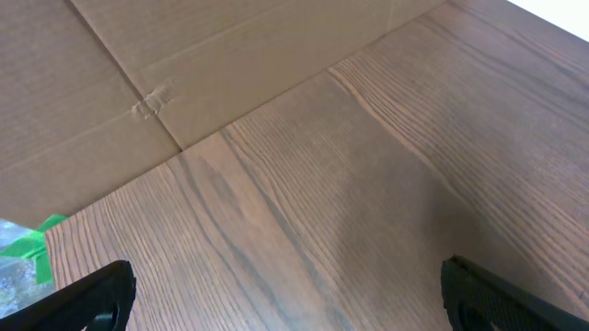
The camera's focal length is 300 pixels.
### Find the distance between the surface at [463, 34] and the camera.
(a) 48.7 centimeters
(b) 104.1 centimeters
(a) 48.7 centimeters

### The surface at [341, 68] or the surface at [295, 233], which one's closer?
(a) the surface at [295, 233]
(b) the surface at [341, 68]
(a) the surface at [295, 233]

### distance the surface at [295, 233] and the surface at [463, 34]
(a) 287.4 centimeters
(b) 152.2 centimeters
(c) 42.6 centimeters
(d) 80.6 centimeters
(c) 42.6 centimeters

### Along the viewing direction, how far away is the surface at [167, 169]?
(a) 118.6 centimeters
(b) 41.5 centimeters
(c) 70.1 centimeters
(d) 200.5 centimeters
(b) 41.5 centimeters

### How far does the surface at [206, 119] sit from the surface at [81, 173]?
(a) 10.1 centimeters
(b) 16.4 centimeters
(b) 16.4 centimeters

### Distance of the surface at [341, 68] relative to the surface at [167, 169]?
(a) 30.5 centimeters
(b) 17.1 centimeters
(a) 30.5 centimeters

